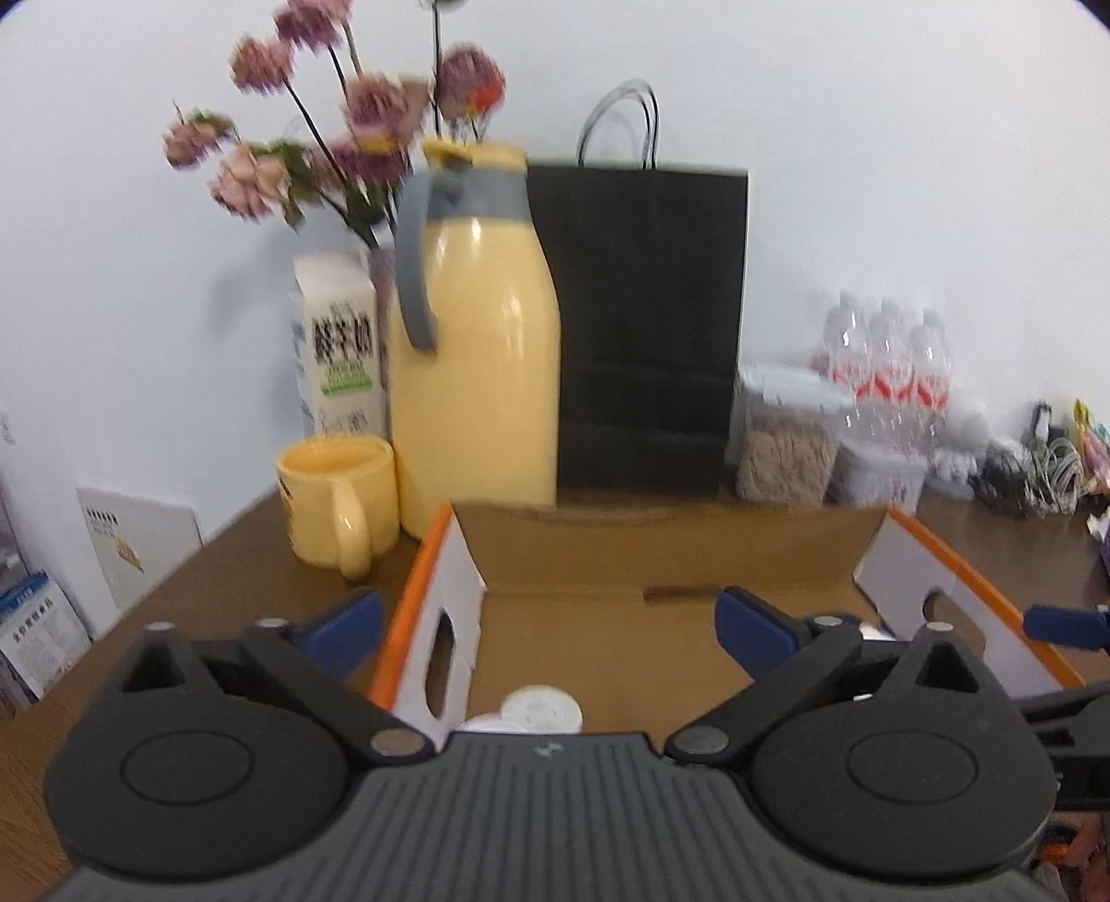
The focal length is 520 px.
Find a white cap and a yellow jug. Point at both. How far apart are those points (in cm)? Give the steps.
White cap: at (538, 709), depth ≈ 23.7 cm
Yellow jug: at (476, 318), depth ≈ 34.4 cm
Gap across the image ≈ 22.6 cm
Depth gap = 34.4 - 23.7 = 10.7 cm
Straight-line distance = √(gap across the image² + depth gap²) = √(22.6² + 10.7²) = 25.0 cm
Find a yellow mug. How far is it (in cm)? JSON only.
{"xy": [337, 483], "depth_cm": 33.6}
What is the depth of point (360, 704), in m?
0.068
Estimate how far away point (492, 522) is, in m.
0.325
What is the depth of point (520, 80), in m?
0.483
